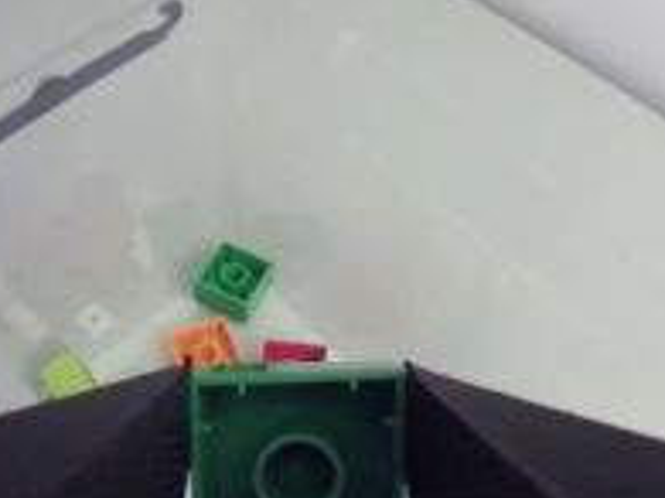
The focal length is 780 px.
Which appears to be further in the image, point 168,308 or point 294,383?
point 168,308

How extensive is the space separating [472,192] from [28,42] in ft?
1.244

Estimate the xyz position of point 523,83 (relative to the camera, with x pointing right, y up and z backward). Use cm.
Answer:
(13.6, 11.5, -52.9)

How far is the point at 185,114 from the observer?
0.341 metres

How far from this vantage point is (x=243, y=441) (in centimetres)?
10.6

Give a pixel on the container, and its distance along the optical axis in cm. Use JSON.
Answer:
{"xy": [49, 104], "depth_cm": 28.6}

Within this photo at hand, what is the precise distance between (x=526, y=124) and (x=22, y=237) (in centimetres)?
33.7

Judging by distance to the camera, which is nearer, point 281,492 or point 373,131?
point 281,492

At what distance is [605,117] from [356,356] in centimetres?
26.1

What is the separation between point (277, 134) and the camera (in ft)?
1.145

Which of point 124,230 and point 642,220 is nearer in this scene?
point 124,230

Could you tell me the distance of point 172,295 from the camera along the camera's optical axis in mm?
417

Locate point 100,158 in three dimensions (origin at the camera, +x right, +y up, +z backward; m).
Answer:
(-0.100, 0.038, -0.323)

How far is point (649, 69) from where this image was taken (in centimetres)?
52.1

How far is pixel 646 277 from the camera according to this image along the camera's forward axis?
0.244 m

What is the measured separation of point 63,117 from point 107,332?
146 millimetres

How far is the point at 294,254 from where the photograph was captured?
1.285ft

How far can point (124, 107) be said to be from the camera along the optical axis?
1.031 ft
